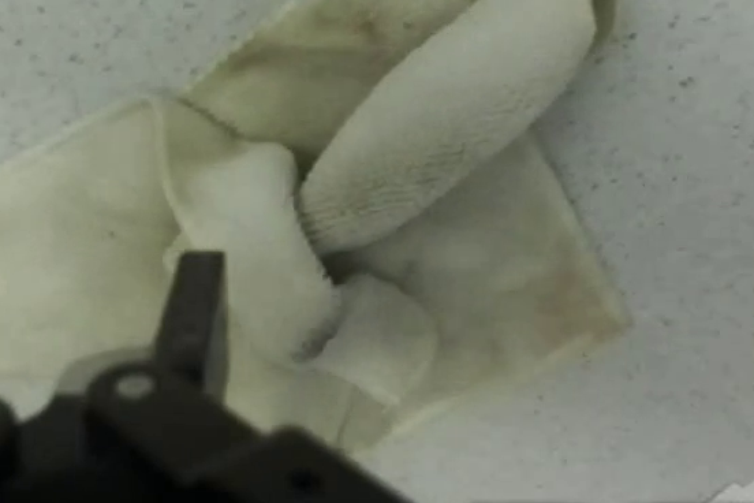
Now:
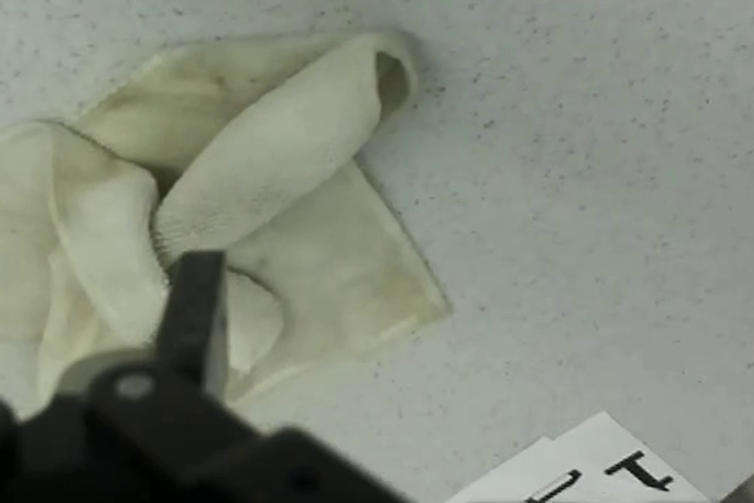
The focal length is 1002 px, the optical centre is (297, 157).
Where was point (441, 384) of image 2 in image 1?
[615, 420]
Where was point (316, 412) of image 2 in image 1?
[464, 459]
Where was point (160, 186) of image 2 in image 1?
[299, 163]
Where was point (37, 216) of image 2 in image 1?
[140, 217]
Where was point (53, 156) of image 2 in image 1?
[165, 135]
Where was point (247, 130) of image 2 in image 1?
[408, 85]
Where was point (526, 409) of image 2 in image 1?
[714, 449]
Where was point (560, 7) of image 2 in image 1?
out of view
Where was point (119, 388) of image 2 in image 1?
on the gripper
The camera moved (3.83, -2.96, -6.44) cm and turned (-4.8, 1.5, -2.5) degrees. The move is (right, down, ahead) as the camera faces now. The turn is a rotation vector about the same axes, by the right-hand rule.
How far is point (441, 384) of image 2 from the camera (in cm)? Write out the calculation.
In image 1: (615, 420)
Lens distortion: small
Without the rotation = (615, 420) rotated by (4.8, -1.5, 2.5) degrees = (571, 343)
Disparity in x = 571 - 441 = 130 px
Pixels from centre = 571 - 297 = 274 px
Depth = (focal length * move right - pixels from centre * move ahead) / disparity = (1002 * 3.83 - 274 * (-6.44)) / 130 = (3837.66 - (-1764.56)) / 130 = 5602.22 / 130 = 43.1 cm
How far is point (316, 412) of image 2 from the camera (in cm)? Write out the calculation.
In image 1: (464, 459)
Lens distortion: small
Without the rotation = (464, 459) rotated by (4.8, -1.5, 2.5) degrees = (423, 375)
Disparity in x = 423 - 316 = 107 px
Pixels from centre = 423 - 297 = 126 px
Depth = (focal length * move right - pixels from centre * move ahead) / disparity = (1002 * 3.83 - 126 * (-6.44)) / 107 = (3837.66 - (-811.44)) / 107 = 4649.1 / 107 = 43.4 cm
